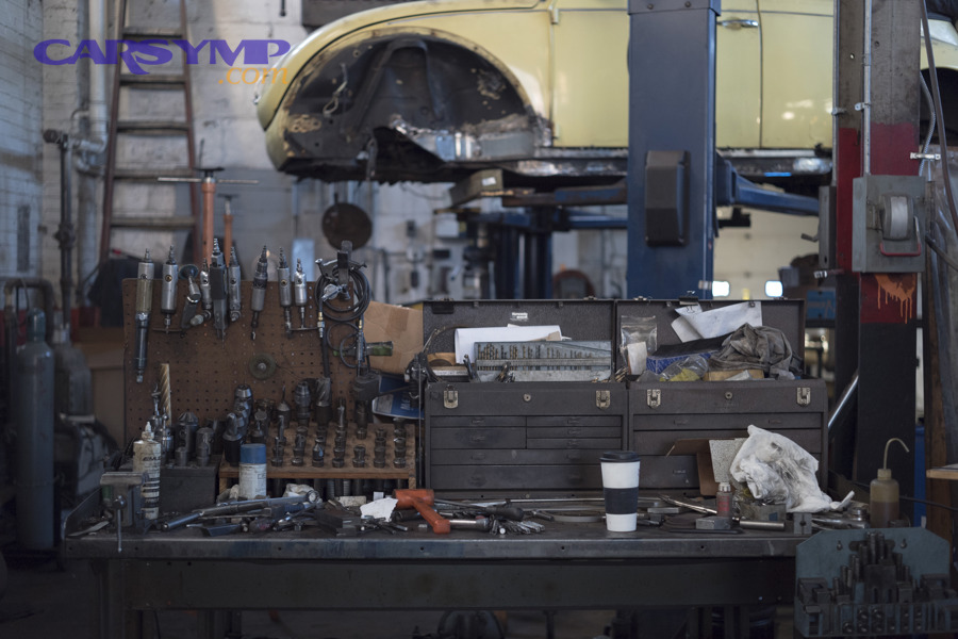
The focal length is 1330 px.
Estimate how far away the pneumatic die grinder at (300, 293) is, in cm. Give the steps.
Edge pixels: (299, 258), (301, 329)
Real span ≈ 18.9 cm
Apparent span = √((301 − 299)² + (329 − 258)²) = 71 px
Distance from the camera = focal length × real span / apparent span = 1330 × 18.9 / 71 = 354.0 cm
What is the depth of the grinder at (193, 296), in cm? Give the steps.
Edge pixels: (190, 264), (192, 326)
Real span ≈ 16.5 cm
Apparent span = √((192 − 190)² + (326 − 264)²) = 62 px
Distance from the camera = focal length × real span / apparent span = 1330 × 16.5 / 62 = 354.0 cm
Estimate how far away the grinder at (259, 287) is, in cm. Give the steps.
Edge pixels: (264, 245), (252, 340)
Real span ≈ 24.7 cm
Apparent span = √((264 − 252)² + (340 − 245)²) = 96 px
Distance from the camera = focal length × real span / apparent span = 1330 × 24.7 / 96 = 342.2 cm
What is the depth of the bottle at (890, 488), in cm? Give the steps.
Edge pixels: (894, 437), (881, 528)
Real span ≈ 20.5 cm
Apparent span = √((894 − 881)² + (528 − 437)²) = 92 px
Distance from the camera = focal length × real span / apparent span = 1330 × 20.5 / 92 = 296.4 cm
